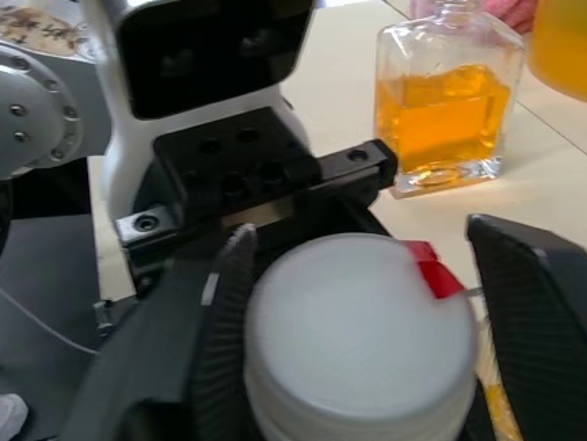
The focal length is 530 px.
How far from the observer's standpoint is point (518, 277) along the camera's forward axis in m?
0.08

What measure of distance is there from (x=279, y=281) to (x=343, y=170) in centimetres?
5.0

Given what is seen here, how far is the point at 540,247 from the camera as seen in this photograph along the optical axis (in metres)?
0.07

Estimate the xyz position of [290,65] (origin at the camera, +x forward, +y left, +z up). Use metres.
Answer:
(0.121, 0.001, 0.036)

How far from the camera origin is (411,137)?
0.39 metres

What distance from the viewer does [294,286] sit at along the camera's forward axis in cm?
10.0

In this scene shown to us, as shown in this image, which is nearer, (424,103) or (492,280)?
(492,280)

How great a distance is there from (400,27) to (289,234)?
11.13 inches

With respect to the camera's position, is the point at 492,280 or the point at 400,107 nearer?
the point at 492,280

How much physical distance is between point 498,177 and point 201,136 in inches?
13.77

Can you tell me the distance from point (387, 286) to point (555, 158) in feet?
1.33

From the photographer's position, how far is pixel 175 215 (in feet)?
0.43

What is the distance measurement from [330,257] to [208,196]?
3.7 centimetres

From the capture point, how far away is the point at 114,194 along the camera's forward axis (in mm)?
148

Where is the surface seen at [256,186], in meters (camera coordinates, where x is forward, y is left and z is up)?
(0.130, 0.009, 0.008)

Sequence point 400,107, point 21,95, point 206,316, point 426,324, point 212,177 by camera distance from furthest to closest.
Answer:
point 400,107 → point 21,95 → point 212,177 → point 426,324 → point 206,316

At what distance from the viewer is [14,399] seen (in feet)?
3.31

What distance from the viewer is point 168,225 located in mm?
129

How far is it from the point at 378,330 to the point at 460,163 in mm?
349

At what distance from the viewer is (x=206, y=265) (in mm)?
76

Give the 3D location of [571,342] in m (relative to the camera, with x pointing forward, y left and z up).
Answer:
(0.064, -0.034, -0.015)

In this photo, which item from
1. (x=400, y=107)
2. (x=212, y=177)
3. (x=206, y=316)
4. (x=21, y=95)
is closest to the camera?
(x=206, y=316)

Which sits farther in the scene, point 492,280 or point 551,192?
point 551,192
